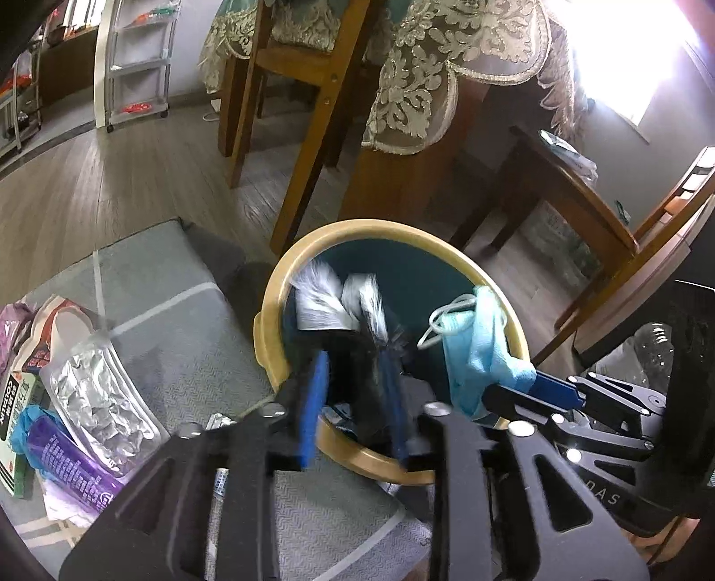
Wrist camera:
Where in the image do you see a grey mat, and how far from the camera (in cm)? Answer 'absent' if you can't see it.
179,313, 19.6 centimetres

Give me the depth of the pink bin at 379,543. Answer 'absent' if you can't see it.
absent

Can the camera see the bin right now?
Yes

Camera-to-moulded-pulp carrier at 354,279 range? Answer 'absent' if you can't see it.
absent

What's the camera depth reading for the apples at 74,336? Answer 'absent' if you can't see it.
absent

